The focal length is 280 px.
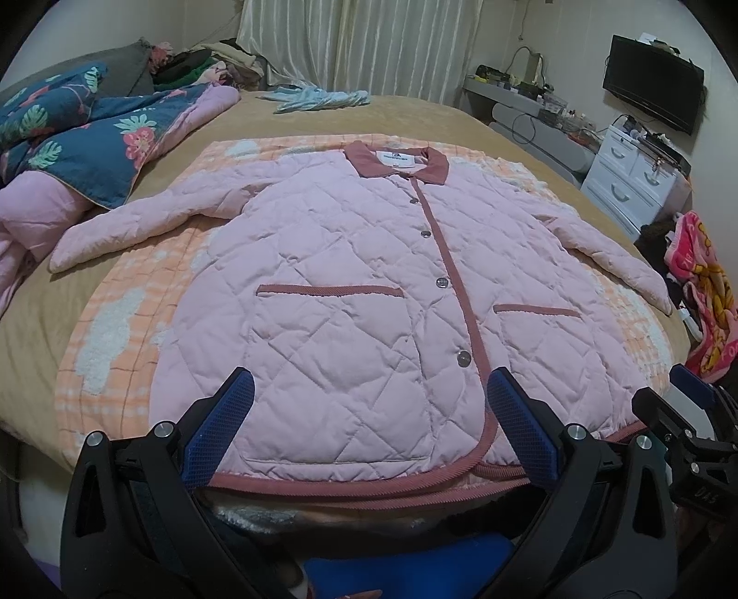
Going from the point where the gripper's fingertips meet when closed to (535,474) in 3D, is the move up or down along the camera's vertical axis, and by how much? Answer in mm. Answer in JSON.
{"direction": "down", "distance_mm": 19}

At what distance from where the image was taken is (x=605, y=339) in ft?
0.834

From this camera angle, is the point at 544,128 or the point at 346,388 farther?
the point at 544,128

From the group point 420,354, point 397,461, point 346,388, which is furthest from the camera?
point 420,354

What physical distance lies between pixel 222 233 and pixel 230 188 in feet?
0.402

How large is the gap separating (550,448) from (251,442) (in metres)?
0.181

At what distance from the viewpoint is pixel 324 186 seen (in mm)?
434

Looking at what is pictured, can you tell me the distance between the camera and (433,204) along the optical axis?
0.432 m

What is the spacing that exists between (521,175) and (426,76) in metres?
2.358

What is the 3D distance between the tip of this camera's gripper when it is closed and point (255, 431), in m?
0.106

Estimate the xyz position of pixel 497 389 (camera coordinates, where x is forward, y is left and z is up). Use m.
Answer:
(0.095, -0.049, -0.036)

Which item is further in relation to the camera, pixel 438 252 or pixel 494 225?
pixel 494 225

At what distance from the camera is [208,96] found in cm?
94.5

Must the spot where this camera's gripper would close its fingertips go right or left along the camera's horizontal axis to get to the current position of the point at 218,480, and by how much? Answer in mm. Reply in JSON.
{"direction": "left", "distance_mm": 105}

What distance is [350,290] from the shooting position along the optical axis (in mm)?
280

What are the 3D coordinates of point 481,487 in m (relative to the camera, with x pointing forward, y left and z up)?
(0.179, -0.092, -0.158)

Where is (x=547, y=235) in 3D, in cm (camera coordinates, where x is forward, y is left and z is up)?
(42.7, -31.8, 10.4)

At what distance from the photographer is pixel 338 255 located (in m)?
0.324

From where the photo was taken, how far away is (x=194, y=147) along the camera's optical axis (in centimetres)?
67.5

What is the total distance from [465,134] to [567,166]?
93.2cm

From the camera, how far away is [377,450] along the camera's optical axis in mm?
183

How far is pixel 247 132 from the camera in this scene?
76.3cm

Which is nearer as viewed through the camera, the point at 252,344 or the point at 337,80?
the point at 252,344

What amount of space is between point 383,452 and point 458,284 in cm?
20.5

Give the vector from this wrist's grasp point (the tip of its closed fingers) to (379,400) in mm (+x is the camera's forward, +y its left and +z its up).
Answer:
(83, -9, -49)

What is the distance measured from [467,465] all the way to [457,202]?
40.7 cm

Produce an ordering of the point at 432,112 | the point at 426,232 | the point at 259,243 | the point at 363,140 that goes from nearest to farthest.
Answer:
the point at 259,243, the point at 426,232, the point at 363,140, the point at 432,112
